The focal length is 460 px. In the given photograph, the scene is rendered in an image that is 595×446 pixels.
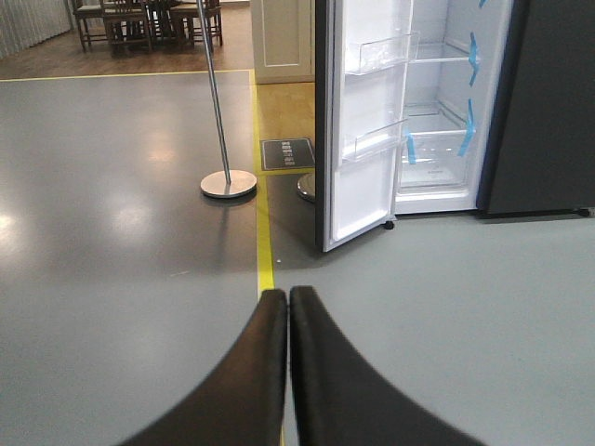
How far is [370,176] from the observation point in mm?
1617

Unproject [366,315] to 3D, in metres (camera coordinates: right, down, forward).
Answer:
(0.247, 0.339, 1.402)

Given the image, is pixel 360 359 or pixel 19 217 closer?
pixel 360 359

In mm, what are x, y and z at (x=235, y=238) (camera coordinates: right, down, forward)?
(-197, 135, 1813)

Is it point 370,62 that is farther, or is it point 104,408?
point 370,62

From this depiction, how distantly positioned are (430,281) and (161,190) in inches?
52.52

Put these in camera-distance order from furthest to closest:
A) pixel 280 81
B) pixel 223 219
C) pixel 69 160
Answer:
1. pixel 280 81
2. pixel 69 160
3. pixel 223 219

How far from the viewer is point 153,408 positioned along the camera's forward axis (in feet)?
3.77

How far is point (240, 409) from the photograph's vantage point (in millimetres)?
67

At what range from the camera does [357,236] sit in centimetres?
178.3

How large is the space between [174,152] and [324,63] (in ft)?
5.05

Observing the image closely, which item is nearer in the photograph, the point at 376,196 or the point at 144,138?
the point at 376,196

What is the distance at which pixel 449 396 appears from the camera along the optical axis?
114.2 centimetres

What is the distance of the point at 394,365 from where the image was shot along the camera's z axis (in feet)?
4.04

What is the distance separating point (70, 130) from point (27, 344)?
2062 millimetres

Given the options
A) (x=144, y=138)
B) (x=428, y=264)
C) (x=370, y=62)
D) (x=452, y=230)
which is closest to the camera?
(x=370, y=62)

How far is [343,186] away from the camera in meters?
1.54

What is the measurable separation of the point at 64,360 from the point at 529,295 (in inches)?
55.11

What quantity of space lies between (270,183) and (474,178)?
3.027 feet

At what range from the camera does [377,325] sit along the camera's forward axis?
53.54 inches

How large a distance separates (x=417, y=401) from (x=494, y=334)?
1.130ft

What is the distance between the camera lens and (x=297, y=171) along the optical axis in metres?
2.35

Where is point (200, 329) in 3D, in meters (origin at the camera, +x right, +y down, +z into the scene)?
(-0.255, 0.375, 1.381)
